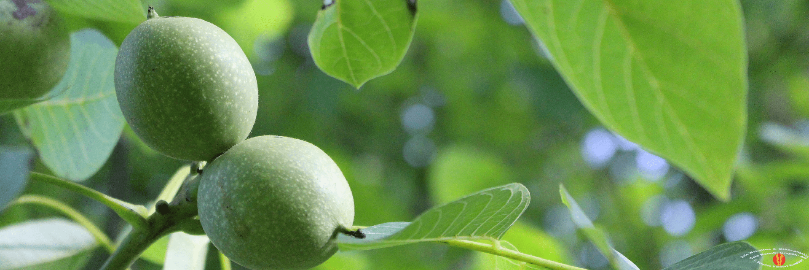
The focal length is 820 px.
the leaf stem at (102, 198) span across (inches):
0.1
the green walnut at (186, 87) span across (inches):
1.9
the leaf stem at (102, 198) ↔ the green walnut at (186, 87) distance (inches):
2.0
